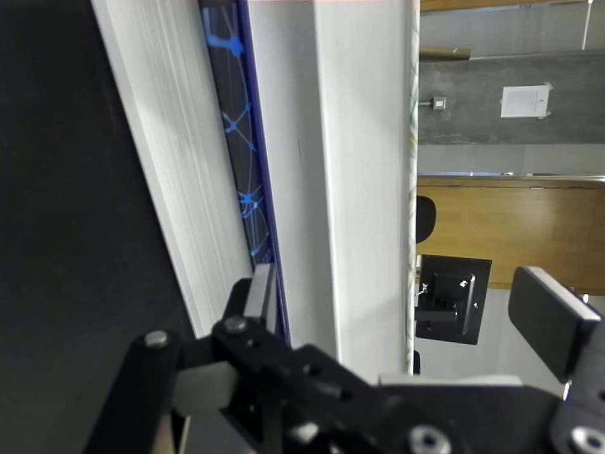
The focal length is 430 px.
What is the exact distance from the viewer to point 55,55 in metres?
0.150

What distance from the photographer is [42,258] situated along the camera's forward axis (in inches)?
5.86

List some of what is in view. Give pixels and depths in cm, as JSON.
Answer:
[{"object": "white top book", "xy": [370, 190], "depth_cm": 18.2}, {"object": "black mat", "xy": [5, 221], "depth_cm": 13.5}]

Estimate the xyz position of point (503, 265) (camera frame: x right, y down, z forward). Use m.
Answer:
(1.827, 0.346, 3.893)

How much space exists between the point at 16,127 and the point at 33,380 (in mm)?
84

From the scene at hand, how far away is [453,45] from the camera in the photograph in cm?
340.8

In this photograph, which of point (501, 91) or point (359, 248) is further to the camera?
point (501, 91)

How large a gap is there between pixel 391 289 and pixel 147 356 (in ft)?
0.405

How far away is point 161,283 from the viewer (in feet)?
0.708

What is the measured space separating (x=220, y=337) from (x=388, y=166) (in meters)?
0.100

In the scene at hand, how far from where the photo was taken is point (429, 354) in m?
4.520

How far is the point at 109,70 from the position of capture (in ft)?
0.575

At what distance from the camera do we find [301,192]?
0.221 metres

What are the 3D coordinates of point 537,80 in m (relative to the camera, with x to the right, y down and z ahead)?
(1.650, -1.030, 3.012)

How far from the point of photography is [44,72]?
0.147 m

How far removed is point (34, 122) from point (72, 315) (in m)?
0.071

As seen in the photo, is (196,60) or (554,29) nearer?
(196,60)

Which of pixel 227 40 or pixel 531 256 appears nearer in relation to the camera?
pixel 227 40
